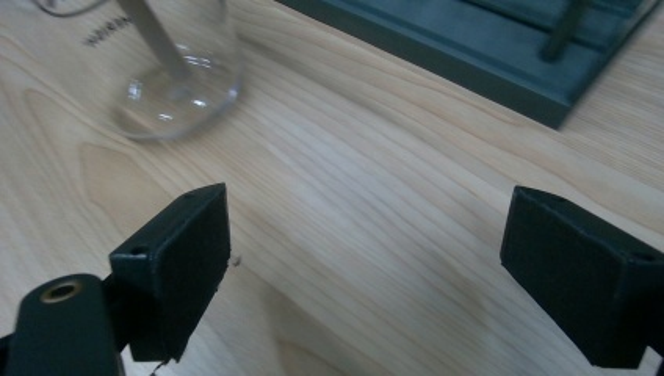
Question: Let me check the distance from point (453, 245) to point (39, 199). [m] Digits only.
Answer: 0.167

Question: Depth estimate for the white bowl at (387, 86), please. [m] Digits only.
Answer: Not in this picture

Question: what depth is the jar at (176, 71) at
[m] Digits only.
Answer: 0.158

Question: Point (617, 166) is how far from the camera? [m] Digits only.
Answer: 0.133

